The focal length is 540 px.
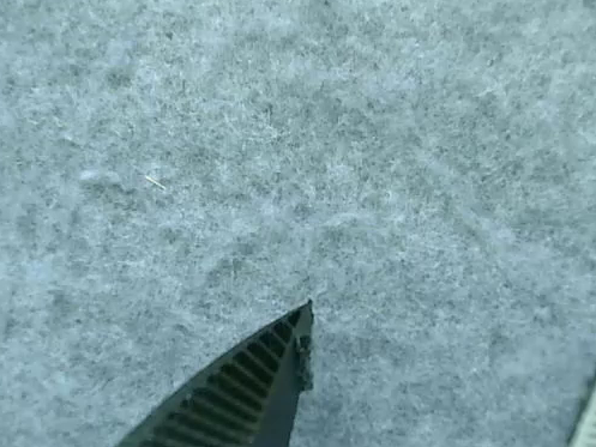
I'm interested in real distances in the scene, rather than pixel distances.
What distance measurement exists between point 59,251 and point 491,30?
0.124 m

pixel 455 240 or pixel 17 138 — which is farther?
pixel 17 138

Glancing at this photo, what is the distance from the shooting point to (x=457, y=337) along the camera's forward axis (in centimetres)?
12.9

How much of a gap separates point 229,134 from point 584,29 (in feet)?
0.300

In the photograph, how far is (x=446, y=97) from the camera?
5.27 inches

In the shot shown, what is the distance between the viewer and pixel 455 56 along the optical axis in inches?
5.29

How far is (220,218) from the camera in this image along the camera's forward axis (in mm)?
141

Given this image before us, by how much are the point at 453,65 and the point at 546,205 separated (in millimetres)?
41

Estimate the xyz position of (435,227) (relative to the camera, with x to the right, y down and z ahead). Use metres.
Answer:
(0.034, 0.001, 0.132)

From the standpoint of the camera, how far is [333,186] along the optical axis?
13.7cm

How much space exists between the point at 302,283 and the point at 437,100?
57mm

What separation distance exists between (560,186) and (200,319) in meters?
0.095

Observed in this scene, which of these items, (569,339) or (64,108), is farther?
(64,108)

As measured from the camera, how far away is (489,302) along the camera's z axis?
0.128 metres

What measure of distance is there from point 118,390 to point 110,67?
3.33 inches

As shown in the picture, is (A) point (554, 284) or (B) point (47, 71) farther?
(B) point (47, 71)

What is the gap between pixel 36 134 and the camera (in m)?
0.150

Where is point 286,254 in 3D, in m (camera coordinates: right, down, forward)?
(-0.003, 0.008, 0.137)

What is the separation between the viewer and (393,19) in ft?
0.452

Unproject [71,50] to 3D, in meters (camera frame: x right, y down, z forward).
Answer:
(-0.061, -0.046, 0.151)

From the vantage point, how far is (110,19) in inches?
5.91
